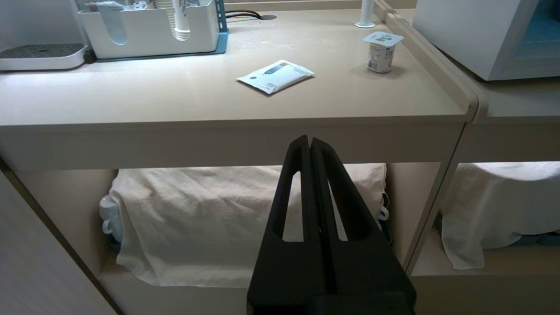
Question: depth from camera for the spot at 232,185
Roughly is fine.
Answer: 831 millimetres.

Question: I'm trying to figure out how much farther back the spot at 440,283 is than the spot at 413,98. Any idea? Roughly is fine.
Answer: 297 millimetres.

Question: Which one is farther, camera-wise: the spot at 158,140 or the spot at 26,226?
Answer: The spot at 26,226.

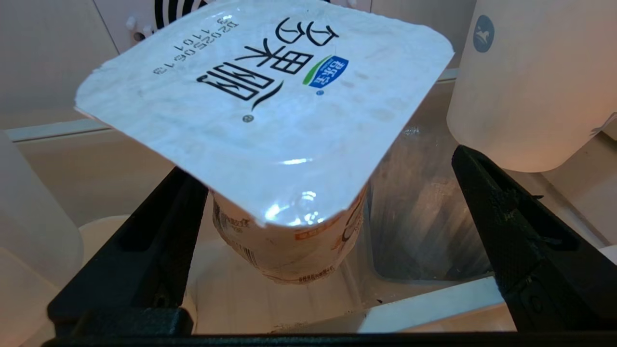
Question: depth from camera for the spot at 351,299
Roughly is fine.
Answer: 228 millimetres.

